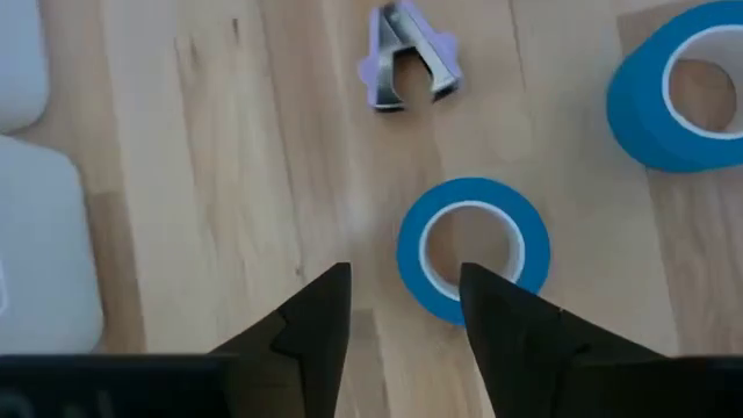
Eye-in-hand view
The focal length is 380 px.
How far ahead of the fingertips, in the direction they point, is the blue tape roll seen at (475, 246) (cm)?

6.4 centimeters

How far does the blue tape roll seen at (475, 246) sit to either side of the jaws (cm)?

right by 3.7 centimeters

